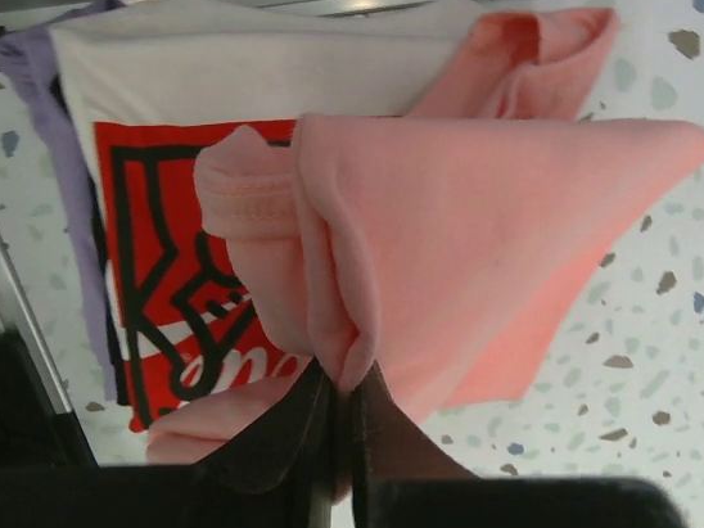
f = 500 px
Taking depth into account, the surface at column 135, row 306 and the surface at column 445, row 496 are 26.9 cm apart.
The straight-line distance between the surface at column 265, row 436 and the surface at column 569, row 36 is 29.1 cm.
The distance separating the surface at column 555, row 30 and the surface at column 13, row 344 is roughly 38.9 cm.
